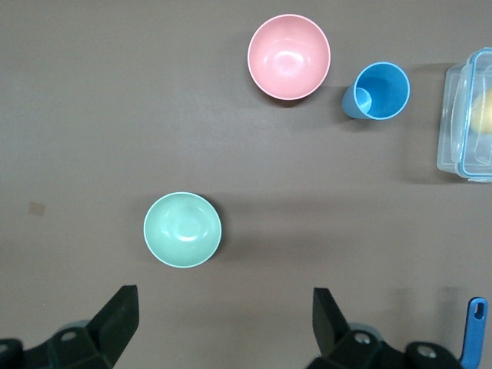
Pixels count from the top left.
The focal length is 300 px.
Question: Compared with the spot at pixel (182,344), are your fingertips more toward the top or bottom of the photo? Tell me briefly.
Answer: The fingertips are nearer the top of the photo than the spot at pixel (182,344).

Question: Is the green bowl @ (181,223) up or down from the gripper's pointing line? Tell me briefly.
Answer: Shift down.

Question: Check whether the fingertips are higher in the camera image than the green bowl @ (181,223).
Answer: No.

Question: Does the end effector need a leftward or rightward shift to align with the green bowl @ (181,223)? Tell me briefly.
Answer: Left!

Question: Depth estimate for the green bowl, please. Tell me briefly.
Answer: Somewhere near 56.4 centimeters.

